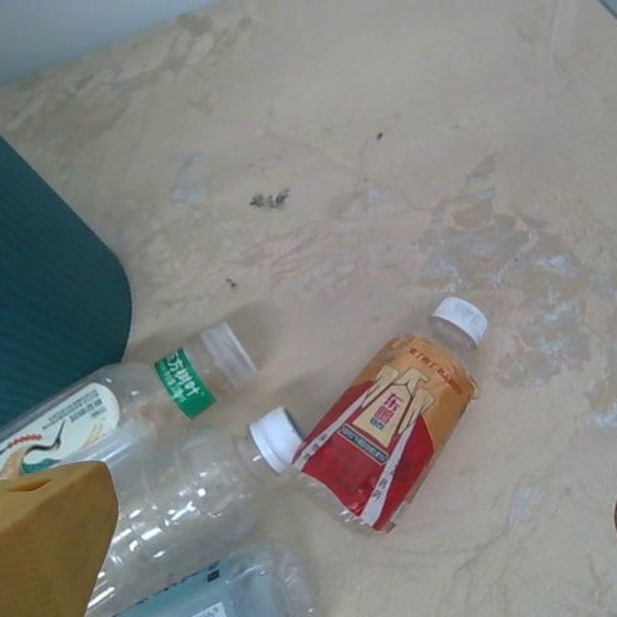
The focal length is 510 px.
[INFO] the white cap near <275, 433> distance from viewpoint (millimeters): 266
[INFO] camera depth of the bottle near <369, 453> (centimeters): 24.0
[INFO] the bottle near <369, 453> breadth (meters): 0.056
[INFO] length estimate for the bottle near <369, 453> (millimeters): 130
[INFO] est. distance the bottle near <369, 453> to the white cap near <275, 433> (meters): 0.055
